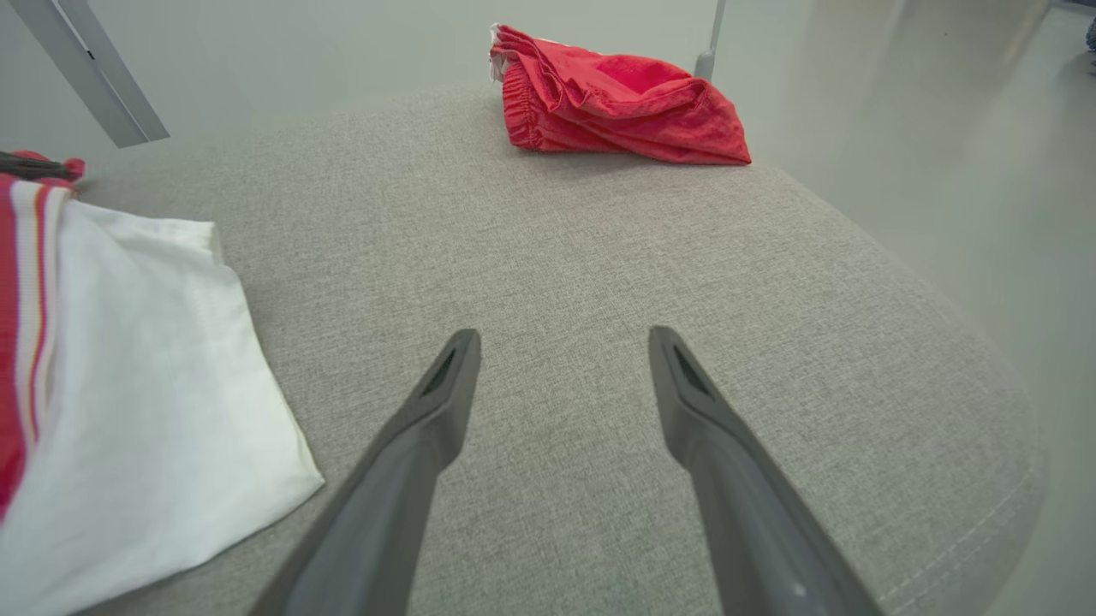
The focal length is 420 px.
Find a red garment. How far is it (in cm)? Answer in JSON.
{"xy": [592, 101], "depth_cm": 22.5}
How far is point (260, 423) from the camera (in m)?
0.15
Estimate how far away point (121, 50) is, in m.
0.53
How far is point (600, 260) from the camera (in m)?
0.21
